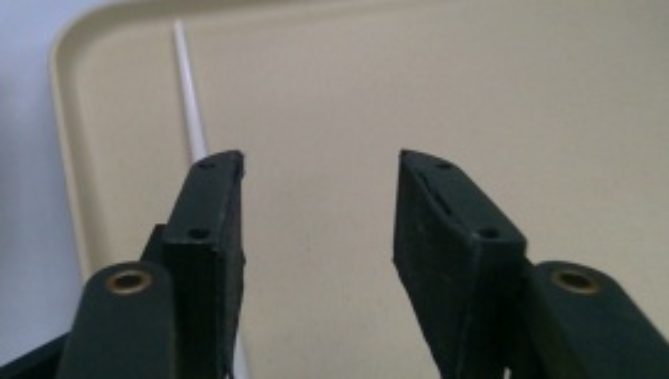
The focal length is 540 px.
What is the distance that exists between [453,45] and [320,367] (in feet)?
0.528

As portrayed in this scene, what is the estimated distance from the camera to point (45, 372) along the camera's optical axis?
6.3cm

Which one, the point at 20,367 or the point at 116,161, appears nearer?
the point at 20,367

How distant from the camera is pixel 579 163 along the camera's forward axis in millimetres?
218

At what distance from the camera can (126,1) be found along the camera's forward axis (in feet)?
0.671

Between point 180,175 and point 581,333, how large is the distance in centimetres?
13.8

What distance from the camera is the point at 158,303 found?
6.3cm

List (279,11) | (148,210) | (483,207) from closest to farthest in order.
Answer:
(483,207) → (148,210) → (279,11)

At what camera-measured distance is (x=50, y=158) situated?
6.68 inches

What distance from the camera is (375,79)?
0.223 m

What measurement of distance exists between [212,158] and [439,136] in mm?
130

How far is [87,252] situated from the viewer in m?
0.143

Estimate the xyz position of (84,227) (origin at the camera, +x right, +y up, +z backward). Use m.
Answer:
(-0.073, -0.011, -0.149)

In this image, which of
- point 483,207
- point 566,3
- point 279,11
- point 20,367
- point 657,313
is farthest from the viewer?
point 566,3

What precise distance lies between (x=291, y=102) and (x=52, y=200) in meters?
0.093

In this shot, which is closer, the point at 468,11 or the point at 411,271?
the point at 411,271

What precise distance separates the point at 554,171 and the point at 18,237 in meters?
0.189

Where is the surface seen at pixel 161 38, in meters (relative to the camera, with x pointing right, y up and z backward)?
(-0.072, 0.063, -0.211)

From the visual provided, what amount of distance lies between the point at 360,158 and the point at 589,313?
0.133 metres

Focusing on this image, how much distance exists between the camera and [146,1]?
0.209m

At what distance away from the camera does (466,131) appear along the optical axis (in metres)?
0.215

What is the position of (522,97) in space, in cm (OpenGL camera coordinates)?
(7.8, 3.9, -23.5)

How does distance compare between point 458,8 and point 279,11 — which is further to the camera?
point 458,8
